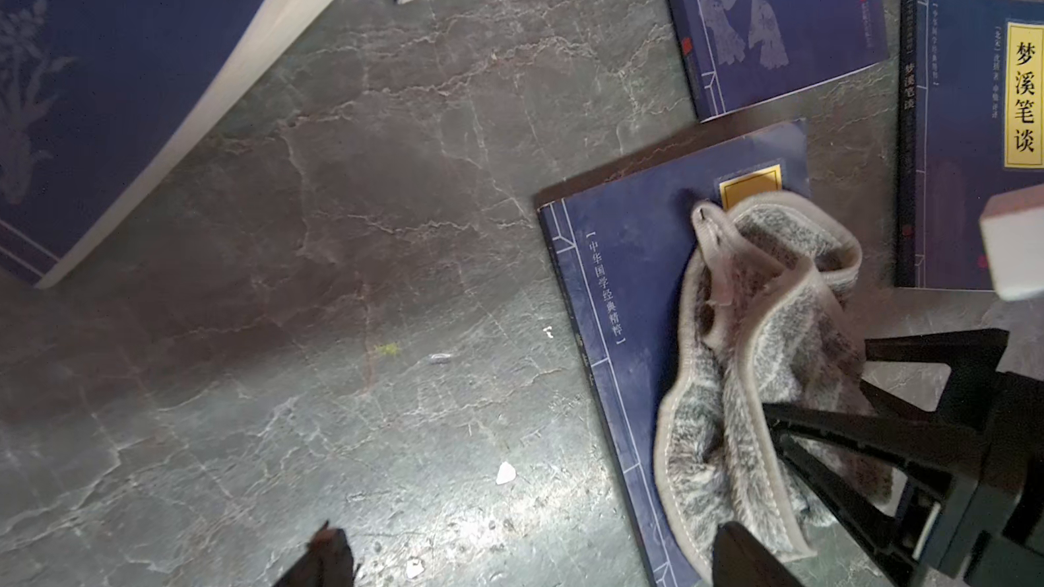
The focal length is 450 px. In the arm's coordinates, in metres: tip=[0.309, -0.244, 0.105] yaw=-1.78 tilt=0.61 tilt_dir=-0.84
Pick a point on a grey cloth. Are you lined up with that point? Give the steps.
Grey cloth: pixel (769, 343)
Going straight down, the gripper lands at: (447, 430)
Error right in the image ≈ 0.144 m
Error up in the image ≈ 0.031 m
Image right, in the arm's axes = (cos(yaw), sin(yaw)) = (cos(-1.78), sin(-1.78)) = (-0.208, -0.978)
Image up, in the arm's axes = (-sin(yaw), cos(yaw)) = (0.978, -0.208)
Move = error right × image right + error up × image up = 0.144 × (-0.208, -0.978) + 0.031 × (0.978, -0.208) = (0.000, -0.147) m
Goal = tip + move = (0.309, -0.244) + (0.000, -0.147) = (0.309, -0.391) m
Length of the move = √(0.000² + (-0.147)²) = 0.147 m
Lined up (within 0.02 m)? 0.147 ≥ 0.02, so no
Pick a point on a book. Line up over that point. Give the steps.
Book: pixel (980, 43)
Going straight down, the gripper lands at: (447, 430)
Error right in the image ≈ 0.354 m
Error up in the image ≈ 0.208 m
Image right, in the arm's axes = (cos(yaw), sin(yaw)) = (cos(-1.78), sin(-1.78)) = (-0.208, -0.978)
Image up, in the arm's axes = (-sin(yaw), cos(yaw)) = (0.978, -0.208)
Move = error right × image right + error up × image up = 0.354 × (-0.208, -0.978) + 0.208 × (0.978, -0.208) = (0.130, -0.389) m
Goal = tip + move = (0.309, -0.244) + (0.130, -0.389) = (0.439, -0.633) m
Length of the move = √(0.130² + (-0.389)²) = 0.410 m
Lined up before moving (within 0.02 m)? 0.410 ≥ 0.02, so no
